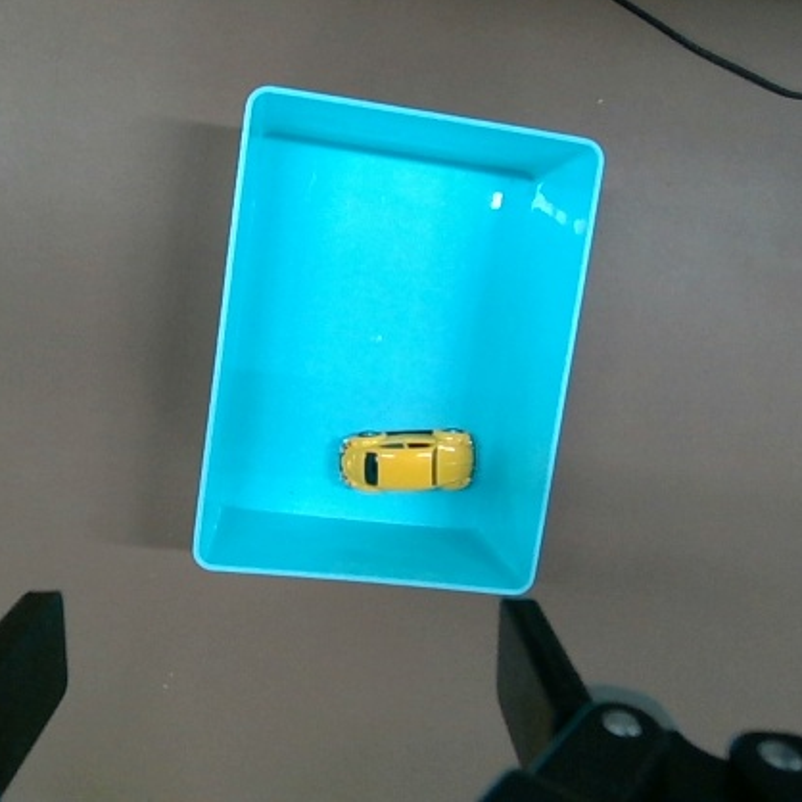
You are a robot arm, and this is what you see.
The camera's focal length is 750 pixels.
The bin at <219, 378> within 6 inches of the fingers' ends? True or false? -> False.
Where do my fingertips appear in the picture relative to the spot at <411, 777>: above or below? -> Above.
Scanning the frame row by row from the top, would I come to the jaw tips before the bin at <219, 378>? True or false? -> False.
